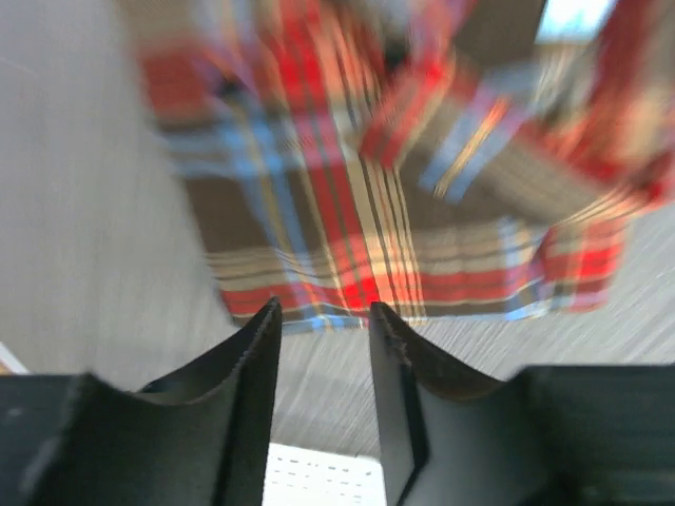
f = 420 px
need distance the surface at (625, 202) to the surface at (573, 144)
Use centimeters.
3.4 cm
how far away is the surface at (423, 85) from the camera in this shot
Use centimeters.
16.2 cm
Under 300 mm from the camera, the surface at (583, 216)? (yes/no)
Yes
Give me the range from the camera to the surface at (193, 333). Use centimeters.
30.2 cm
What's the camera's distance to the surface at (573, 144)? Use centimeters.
17.1 cm
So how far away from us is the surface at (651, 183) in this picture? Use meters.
0.169 m
